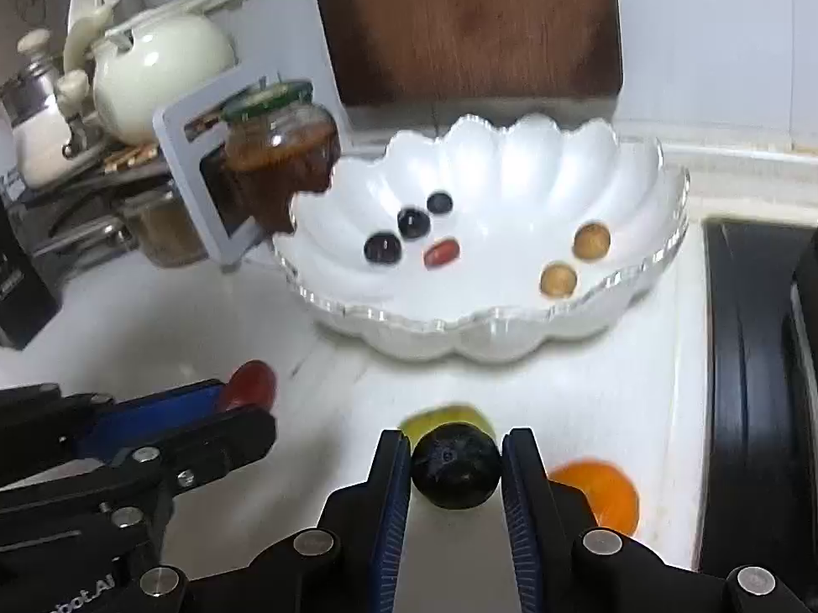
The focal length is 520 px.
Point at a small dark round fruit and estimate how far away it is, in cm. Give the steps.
Location: (454, 463)
Edges: (456, 422), (456, 509)
Apparent size = 509 - 422 = 87 px
Real size ≈ 2.1 cm
Distance = focal length × real size / apparent size = 520 × 2.1 / 87 = 12.6 cm
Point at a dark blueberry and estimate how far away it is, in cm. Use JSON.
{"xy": [412, 222], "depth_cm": 41.0}
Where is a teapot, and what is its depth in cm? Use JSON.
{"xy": [160, 55], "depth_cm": 38.7}
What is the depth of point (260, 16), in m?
0.469
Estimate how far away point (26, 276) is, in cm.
44.4
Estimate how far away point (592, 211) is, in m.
0.398
